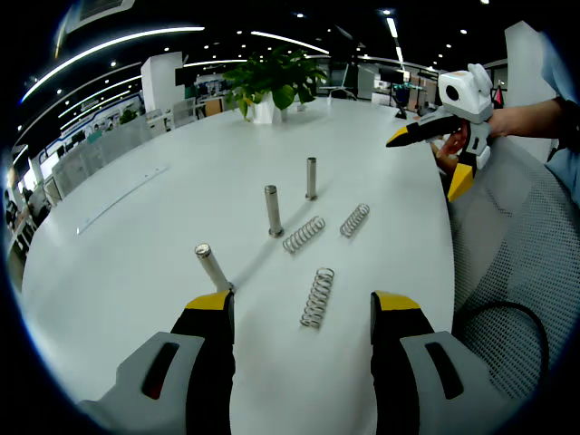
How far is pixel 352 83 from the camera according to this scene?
1490mm

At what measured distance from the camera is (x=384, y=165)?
350 millimetres

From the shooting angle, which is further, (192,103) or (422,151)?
(192,103)

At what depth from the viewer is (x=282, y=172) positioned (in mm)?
324

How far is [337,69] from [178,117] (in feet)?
14.070

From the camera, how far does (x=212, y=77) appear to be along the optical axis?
14.475ft

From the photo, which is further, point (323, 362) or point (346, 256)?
point (346, 256)

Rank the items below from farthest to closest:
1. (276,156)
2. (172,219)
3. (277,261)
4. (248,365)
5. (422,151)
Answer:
(422,151) > (276,156) > (172,219) > (277,261) > (248,365)

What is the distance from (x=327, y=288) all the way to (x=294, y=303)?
0.100ft

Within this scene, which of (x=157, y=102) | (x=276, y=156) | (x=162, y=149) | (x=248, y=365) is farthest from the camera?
(x=157, y=102)

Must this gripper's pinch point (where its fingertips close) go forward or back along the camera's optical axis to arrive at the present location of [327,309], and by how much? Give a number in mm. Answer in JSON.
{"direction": "forward", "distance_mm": 23}

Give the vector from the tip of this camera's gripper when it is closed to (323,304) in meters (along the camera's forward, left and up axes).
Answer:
(0.026, -0.018, -0.017)

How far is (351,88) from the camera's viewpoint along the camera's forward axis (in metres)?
1.513

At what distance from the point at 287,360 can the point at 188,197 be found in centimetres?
27.1

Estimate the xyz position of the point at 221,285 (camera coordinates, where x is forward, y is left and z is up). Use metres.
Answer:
(0.136, 0.060, -0.058)

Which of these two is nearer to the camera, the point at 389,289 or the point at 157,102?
the point at 389,289

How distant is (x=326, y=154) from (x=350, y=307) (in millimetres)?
320

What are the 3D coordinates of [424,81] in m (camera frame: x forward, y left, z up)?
(3.450, -3.461, 3.567)

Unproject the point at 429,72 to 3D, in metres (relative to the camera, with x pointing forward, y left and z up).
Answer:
(3.296, -3.642, 3.851)

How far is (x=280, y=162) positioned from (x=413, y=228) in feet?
0.852

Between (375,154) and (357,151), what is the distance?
0.042 metres

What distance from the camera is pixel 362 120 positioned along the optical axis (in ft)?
2.312

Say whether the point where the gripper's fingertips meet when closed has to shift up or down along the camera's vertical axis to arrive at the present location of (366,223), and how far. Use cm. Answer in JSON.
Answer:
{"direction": "up", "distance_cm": 4.5}

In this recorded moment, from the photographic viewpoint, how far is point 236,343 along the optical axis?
11.5 centimetres

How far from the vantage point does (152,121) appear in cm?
203.0

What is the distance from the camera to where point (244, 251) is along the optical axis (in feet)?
0.621

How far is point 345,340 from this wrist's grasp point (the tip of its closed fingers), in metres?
0.049
